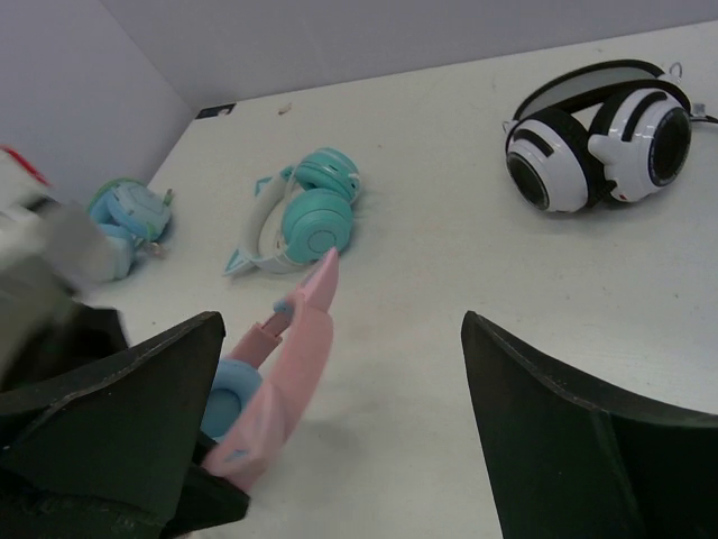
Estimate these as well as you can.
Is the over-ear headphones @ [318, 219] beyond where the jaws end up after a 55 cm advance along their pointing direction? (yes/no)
no
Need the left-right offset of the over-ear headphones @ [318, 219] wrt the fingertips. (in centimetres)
Measured left/right from the fingertips, the over-ear headphones @ [318, 219] sits 4.2 cm to the left.
